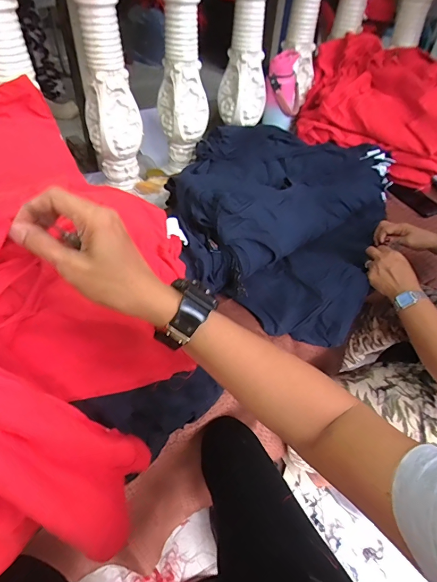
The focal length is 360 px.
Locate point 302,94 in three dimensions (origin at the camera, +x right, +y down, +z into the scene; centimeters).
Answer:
(26.7, -62.2, 114.8)

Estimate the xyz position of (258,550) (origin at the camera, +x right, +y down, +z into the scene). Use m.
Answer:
(0.068, 0.441, 0.615)

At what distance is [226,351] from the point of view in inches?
13.05

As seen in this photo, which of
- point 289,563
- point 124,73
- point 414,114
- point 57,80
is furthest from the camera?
point 57,80

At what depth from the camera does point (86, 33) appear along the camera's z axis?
76.6 cm

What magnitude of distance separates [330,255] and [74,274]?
1.849ft

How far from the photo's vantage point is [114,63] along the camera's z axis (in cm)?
81.7

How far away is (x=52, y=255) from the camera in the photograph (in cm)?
29.1

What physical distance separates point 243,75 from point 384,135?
1.452 feet

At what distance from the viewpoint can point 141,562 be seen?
33.68 inches

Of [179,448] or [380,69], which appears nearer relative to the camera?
[179,448]

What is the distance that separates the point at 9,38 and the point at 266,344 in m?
0.765

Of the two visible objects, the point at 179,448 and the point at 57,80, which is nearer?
the point at 179,448

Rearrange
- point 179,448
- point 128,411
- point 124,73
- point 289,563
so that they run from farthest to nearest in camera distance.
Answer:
point 124,73, point 179,448, point 289,563, point 128,411

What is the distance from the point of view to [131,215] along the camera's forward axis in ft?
1.727

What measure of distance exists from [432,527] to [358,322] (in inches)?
40.16

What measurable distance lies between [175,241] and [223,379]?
0.295 m

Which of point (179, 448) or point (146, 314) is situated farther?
point (179, 448)

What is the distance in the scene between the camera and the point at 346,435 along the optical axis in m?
0.327

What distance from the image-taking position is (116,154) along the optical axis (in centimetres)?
91.6

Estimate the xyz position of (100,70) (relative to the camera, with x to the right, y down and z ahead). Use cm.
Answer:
(-26.4, -49.4, 81.0)

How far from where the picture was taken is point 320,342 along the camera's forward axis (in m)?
0.697

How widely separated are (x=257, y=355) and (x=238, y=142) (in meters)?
0.801
